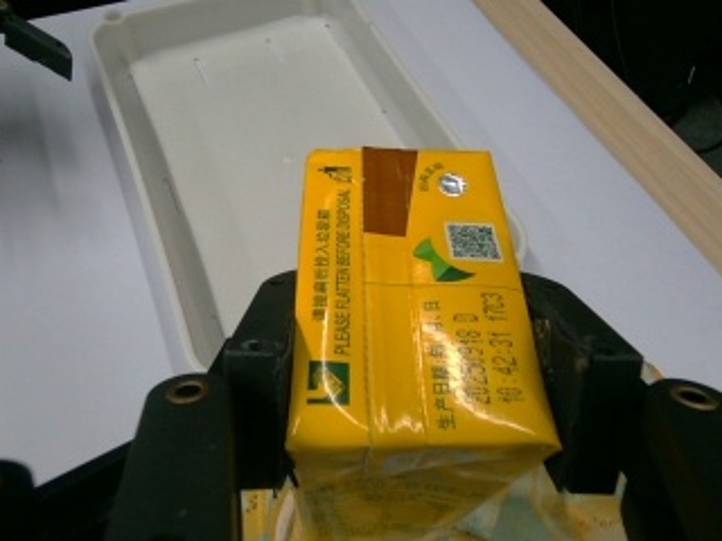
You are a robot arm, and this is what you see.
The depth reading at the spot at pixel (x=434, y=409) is 7 centimetres.
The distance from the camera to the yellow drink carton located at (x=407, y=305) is 8 centimetres.
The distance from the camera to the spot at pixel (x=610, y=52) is 130 centimetres.
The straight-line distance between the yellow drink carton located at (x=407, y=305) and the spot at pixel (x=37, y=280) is 32 centimetres.
